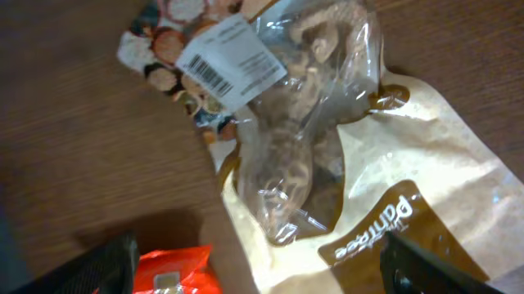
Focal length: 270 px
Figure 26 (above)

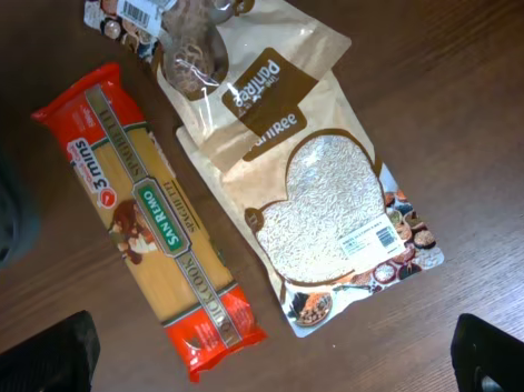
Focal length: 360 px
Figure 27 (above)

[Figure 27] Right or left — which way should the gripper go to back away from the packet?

right

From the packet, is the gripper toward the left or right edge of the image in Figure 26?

left

